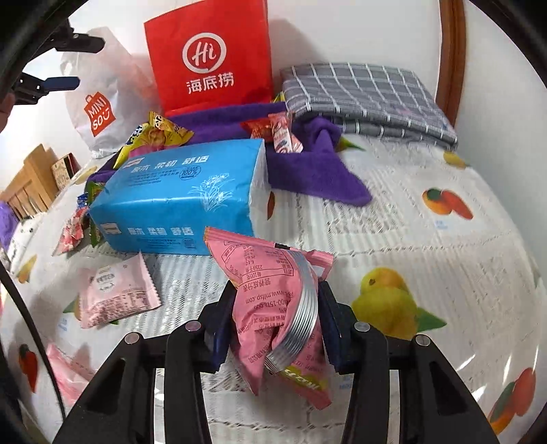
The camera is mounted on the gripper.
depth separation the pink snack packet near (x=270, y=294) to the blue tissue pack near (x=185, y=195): 1.6 in
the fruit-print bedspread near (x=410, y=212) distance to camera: 7.2 in
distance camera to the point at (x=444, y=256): 5.7 in
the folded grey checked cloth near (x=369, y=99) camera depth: 11.6 in
